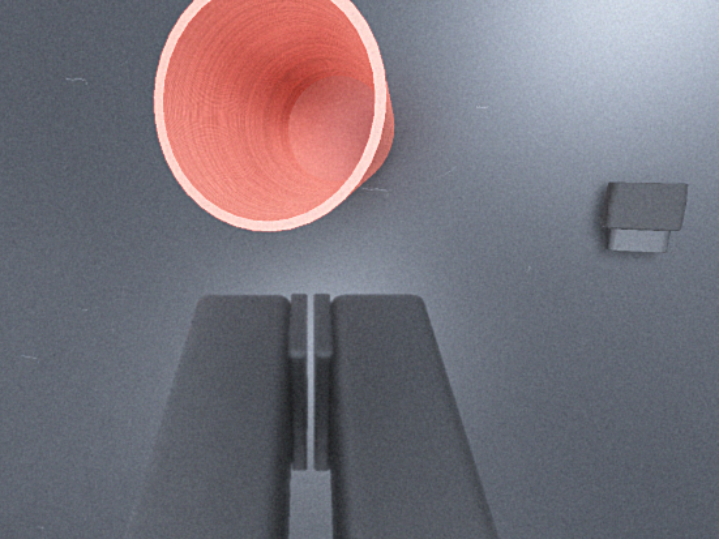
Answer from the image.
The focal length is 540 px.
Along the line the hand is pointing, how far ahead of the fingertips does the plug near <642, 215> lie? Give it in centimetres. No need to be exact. 12 centimetres
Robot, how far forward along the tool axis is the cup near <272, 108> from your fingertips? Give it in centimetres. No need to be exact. 17 centimetres
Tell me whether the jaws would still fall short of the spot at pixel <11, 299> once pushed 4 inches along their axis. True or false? true
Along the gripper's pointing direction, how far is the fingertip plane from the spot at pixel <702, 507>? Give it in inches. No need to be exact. 3 inches
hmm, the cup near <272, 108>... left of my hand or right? left
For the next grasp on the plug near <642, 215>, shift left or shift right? right
